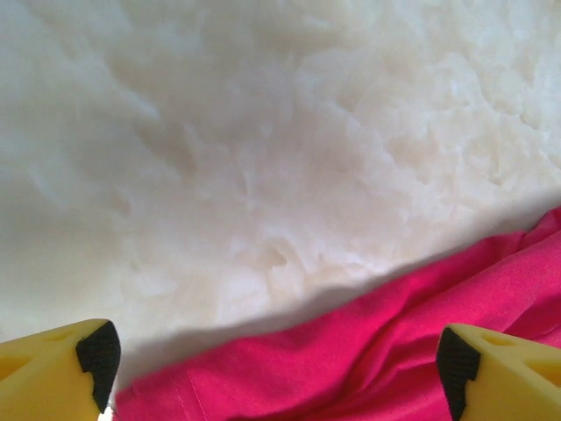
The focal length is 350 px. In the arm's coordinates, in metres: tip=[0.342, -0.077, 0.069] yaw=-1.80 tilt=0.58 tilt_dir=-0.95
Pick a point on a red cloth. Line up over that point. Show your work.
Red cloth: pixel (359, 363)
Going straight down, the gripper lands at: (223, 290)
Gap right in the image ~ 0.065 m
Gap up in the image ~ -0.040 m
Image right, in the arm's axes = (cos(yaw), sin(yaw)) = (cos(-1.80), sin(-1.80)) = (-0.227, -0.974)
Image up, in the arm's axes = (-sin(yaw), cos(yaw)) = (0.974, -0.227)
Move = gap right * image right + gap up * image up = 0.065 * (-0.227, -0.974) + (-0.040) * (0.974, -0.227) = (-0.054, -0.054) m
Goal = tip + move = (0.342, -0.077) + (-0.054, -0.054) = (0.288, -0.131) m
Distance to move = sqrt((-0.054)**2 + (-0.054)**2) = 0.076 m
Lined up to begin with (within 0.02 m)? 0.076 >= 0.02, so no
